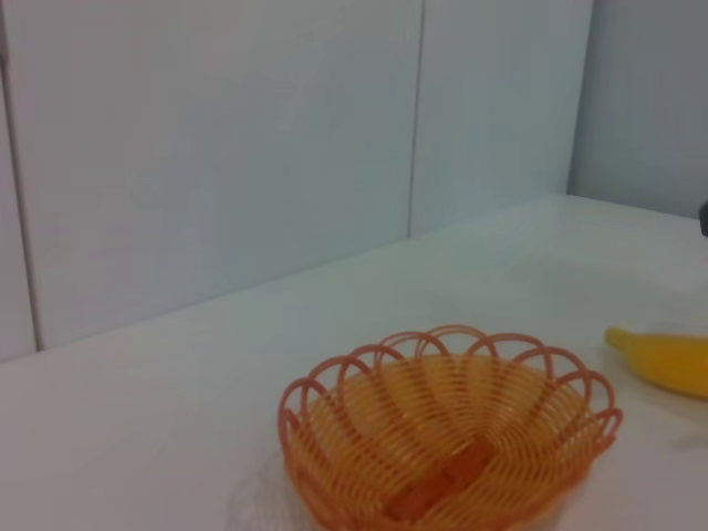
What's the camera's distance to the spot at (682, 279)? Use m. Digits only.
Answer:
0.61
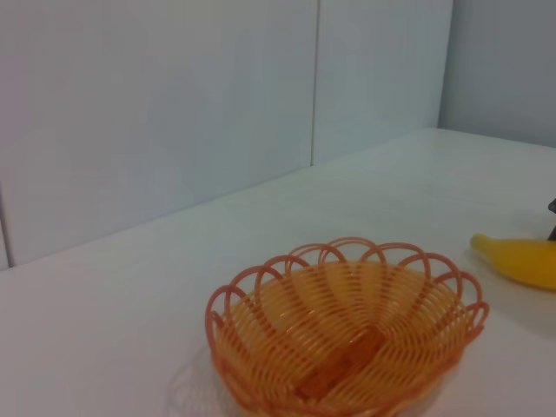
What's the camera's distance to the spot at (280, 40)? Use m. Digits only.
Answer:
0.57
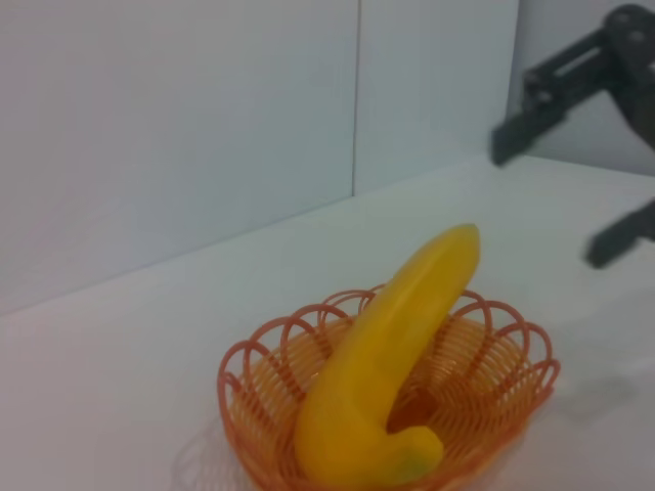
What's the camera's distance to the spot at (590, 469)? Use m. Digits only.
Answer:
0.29
